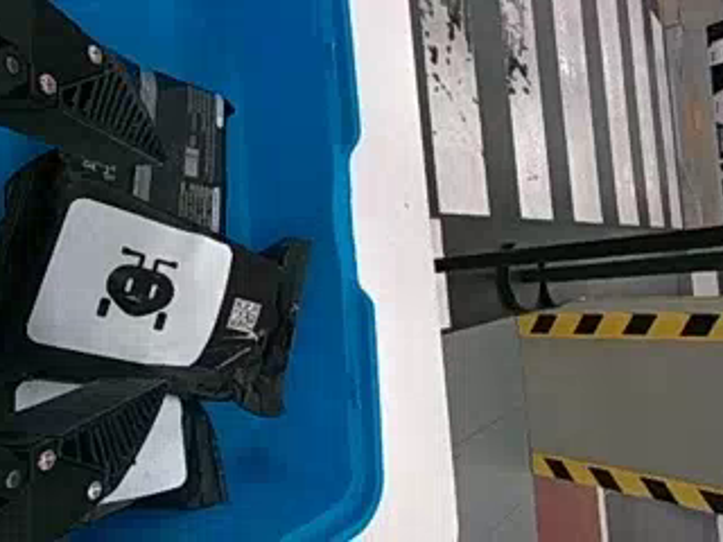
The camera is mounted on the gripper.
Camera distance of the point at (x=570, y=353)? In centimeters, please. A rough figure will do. 210 cm from the camera.
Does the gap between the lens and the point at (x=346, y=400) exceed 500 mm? no
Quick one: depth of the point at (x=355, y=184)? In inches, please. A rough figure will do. That's 15 in.
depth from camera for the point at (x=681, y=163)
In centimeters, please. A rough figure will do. About 559 cm from the camera.
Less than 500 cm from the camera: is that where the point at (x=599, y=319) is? yes
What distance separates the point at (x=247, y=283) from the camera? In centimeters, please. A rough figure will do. Its depth is about 22 cm.
